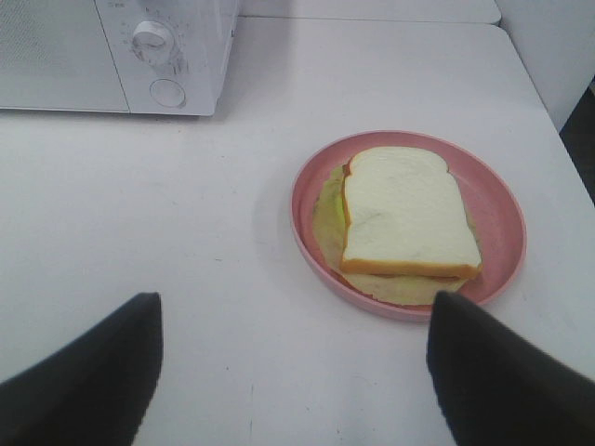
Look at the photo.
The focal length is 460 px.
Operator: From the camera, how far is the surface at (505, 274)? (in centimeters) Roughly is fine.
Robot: About 39cm.
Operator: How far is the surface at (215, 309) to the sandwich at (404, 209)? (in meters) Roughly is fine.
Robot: About 0.18m.
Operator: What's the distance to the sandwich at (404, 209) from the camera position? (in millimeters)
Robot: About 396mm.
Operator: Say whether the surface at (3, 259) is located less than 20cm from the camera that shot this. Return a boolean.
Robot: False
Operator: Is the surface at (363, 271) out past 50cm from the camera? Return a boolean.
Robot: False
